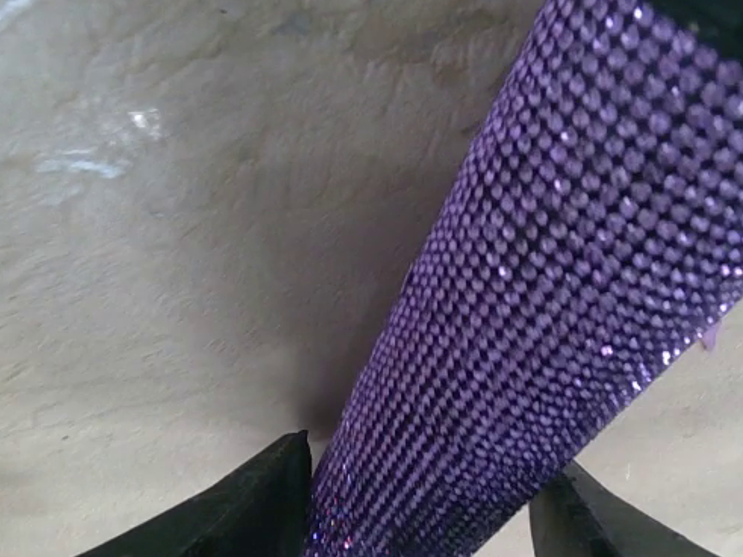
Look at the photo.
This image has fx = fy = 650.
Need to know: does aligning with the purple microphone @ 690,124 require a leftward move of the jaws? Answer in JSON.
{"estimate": false}
